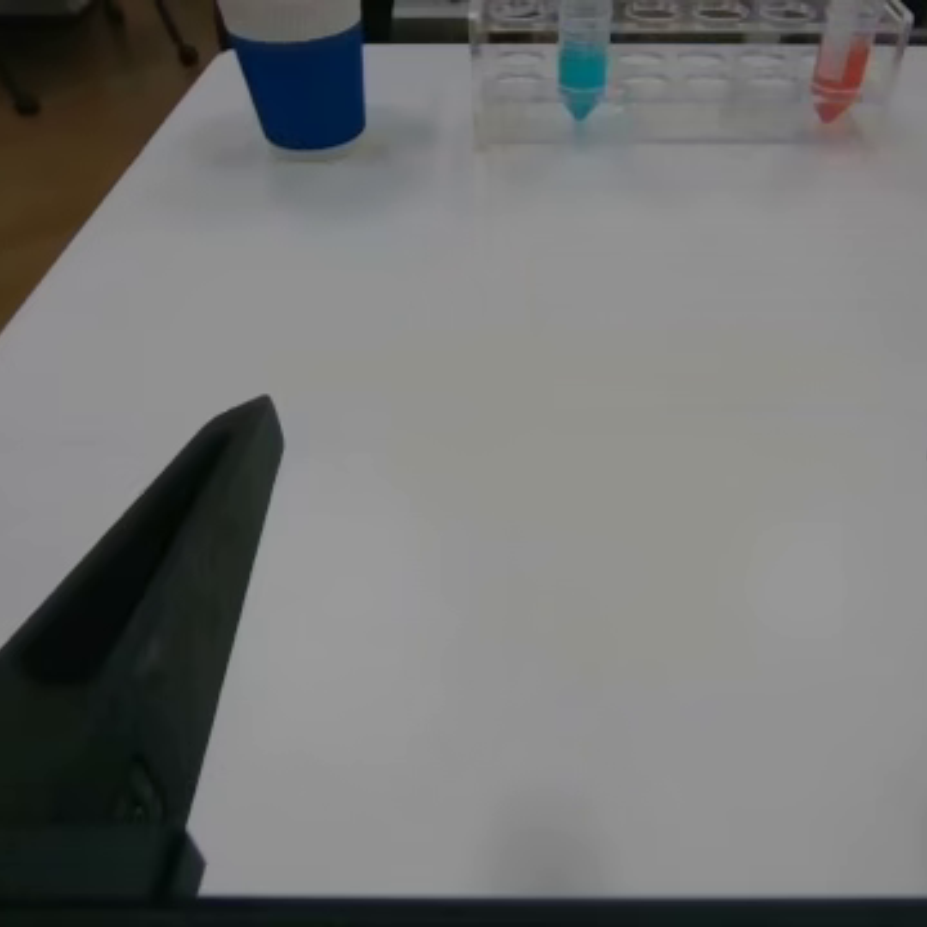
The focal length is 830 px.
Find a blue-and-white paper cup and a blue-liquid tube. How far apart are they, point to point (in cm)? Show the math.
Blue-and-white paper cup: at (294, 37), depth ≈ 42.2 cm
Blue-liquid tube: at (583, 78), depth ≈ 46.2 cm
Gap across the image ≈ 14.9 cm
Depth gap = 46.2 − 42.2 = 4.0 cm
Distance = √(gap across the image² + depth gap²) = √(14.9² + 4.0²) = 15.4 cm
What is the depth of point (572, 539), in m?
0.286
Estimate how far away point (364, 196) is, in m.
0.448
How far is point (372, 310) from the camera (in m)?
0.376
